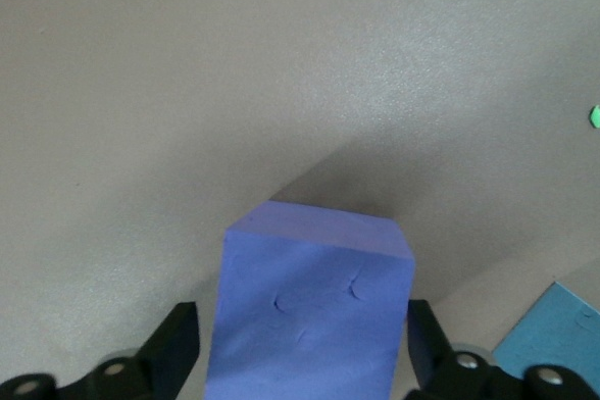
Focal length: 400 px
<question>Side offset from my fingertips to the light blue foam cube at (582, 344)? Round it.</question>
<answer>Right 10 centimetres</answer>
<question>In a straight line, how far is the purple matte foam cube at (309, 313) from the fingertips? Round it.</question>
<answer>4 centimetres</answer>
